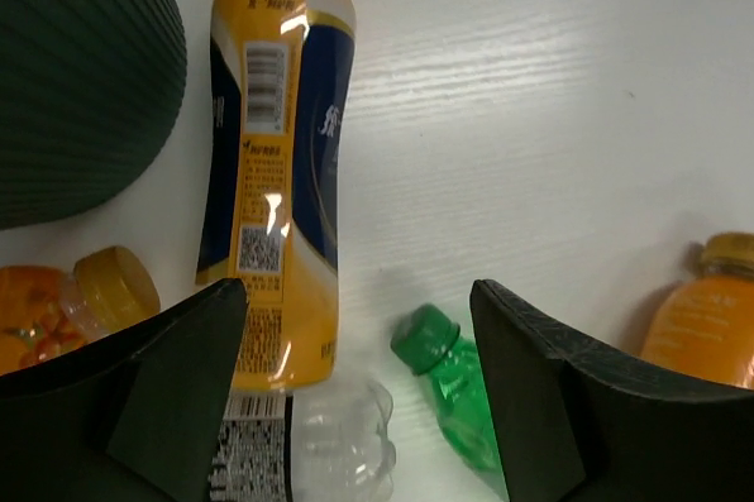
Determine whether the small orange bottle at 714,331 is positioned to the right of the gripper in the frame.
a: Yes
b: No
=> a
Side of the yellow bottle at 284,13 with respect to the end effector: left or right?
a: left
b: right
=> a
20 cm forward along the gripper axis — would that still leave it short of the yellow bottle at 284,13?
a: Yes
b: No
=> b
